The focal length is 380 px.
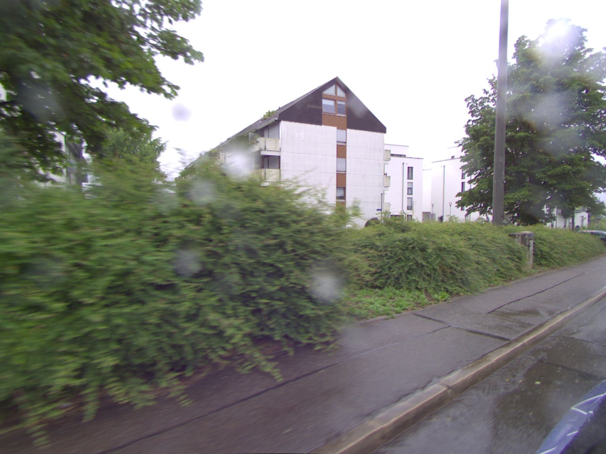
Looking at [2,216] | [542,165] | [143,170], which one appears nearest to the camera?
[2,216]

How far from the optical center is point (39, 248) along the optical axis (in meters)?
2.59

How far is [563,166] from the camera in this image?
2130 cm

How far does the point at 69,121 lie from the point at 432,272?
6862 mm

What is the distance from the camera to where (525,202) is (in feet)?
84.3

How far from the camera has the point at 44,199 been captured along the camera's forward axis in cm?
283

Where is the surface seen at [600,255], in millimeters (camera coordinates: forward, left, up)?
(18589, -13962, -1292)

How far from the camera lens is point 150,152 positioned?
52737 mm

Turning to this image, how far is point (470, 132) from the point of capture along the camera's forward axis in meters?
24.5

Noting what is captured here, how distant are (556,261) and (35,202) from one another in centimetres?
1475

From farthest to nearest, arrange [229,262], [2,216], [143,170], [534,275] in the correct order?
1. [143,170]
2. [534,275]
3. [229,262]
4. [2,216]

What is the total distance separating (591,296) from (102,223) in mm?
9040

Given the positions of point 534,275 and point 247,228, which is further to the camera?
point 534,275

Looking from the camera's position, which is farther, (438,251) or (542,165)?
(542,165)

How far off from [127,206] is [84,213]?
389 mm

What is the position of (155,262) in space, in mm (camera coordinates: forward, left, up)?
(3064, 1231, -282)

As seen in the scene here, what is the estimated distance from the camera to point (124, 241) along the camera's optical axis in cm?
301

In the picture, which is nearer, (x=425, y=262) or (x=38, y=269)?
(x=38, y=269)

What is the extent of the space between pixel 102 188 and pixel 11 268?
1060 mm

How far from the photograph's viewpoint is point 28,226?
2.64 metres

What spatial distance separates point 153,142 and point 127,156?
6.80 meters

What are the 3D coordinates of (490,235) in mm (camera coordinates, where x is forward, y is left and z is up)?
(10173, -4904, -225)

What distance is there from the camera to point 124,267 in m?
2.82
